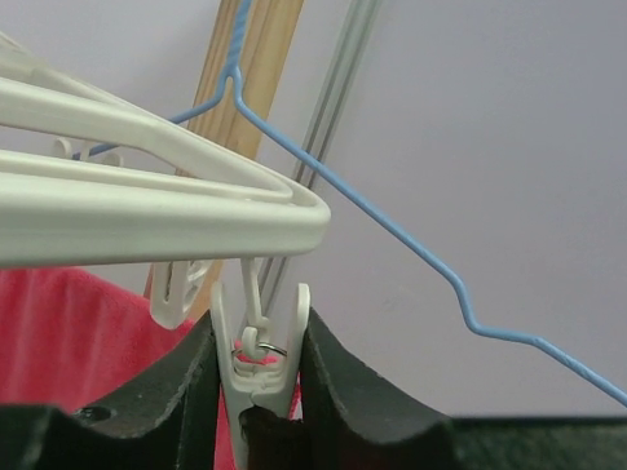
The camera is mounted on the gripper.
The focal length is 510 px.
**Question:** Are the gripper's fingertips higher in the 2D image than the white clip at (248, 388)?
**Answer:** yes

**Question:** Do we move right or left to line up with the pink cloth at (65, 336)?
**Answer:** left

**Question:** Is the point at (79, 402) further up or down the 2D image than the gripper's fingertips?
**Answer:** down

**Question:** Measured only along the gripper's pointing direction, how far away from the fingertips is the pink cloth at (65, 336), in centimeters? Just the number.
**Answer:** 7.4

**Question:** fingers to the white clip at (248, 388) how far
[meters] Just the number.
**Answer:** 0.027

